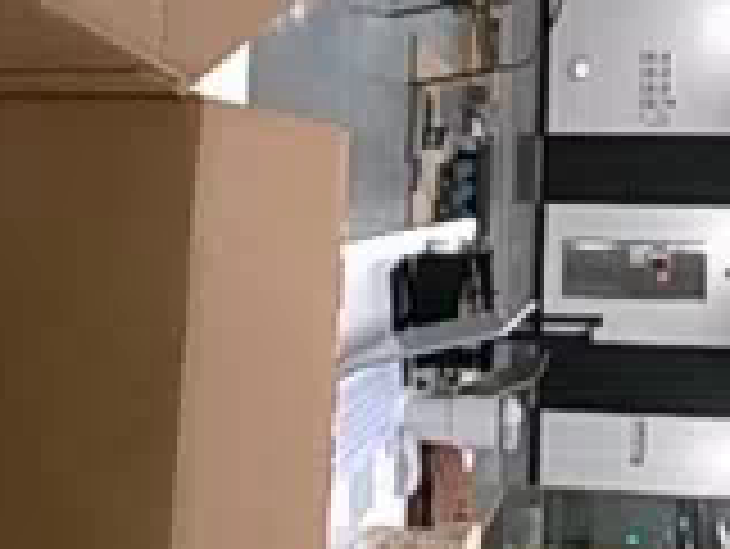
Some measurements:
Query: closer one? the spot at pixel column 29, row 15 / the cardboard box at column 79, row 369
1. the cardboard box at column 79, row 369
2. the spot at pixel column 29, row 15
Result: 2
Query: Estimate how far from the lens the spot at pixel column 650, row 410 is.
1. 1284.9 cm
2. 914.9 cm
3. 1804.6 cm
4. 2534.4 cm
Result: 2
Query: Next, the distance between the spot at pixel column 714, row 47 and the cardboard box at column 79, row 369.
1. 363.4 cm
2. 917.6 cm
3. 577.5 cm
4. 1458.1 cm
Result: 2
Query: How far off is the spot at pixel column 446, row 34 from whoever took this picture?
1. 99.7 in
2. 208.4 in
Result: 2
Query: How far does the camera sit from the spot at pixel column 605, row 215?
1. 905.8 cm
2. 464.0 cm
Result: 1
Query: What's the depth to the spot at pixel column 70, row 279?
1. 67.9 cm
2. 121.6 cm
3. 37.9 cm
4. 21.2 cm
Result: 3
